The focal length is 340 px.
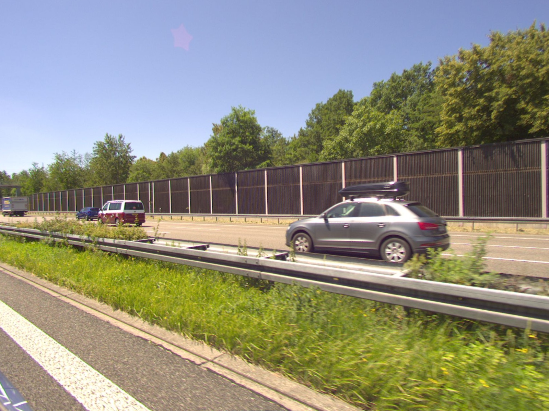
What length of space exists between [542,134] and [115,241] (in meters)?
23.7

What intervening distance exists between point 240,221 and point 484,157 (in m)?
21.1

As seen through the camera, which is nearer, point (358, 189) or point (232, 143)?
point (358, 189)

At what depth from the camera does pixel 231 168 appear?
37.2 meters

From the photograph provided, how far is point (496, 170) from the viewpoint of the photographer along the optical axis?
20.3m

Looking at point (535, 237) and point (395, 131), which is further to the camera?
point (395, 131)

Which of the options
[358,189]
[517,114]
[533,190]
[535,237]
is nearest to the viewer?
[535,237]

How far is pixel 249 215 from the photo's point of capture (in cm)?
3301

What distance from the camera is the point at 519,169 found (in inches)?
771

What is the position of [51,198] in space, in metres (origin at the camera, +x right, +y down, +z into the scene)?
(-47.56, -1.38, 71.55)

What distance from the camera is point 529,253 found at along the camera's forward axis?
20.8ft

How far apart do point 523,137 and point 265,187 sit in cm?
1918

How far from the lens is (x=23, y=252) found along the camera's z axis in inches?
397

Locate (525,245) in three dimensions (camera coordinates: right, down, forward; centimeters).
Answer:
(457, 71, 639)

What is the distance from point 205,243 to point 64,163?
236ft

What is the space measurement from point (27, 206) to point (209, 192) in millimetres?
44132

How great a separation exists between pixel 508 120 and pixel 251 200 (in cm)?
2062

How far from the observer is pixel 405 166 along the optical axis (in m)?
23.6

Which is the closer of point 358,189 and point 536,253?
point 536,253

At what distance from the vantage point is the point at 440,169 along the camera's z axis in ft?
72.9

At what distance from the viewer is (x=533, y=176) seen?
63.0 feet

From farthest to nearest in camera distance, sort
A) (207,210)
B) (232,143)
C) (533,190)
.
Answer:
(207,210) → (232,143) → (533,190)

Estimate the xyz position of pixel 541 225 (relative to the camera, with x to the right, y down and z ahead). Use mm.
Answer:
(4737, 354, 6242)
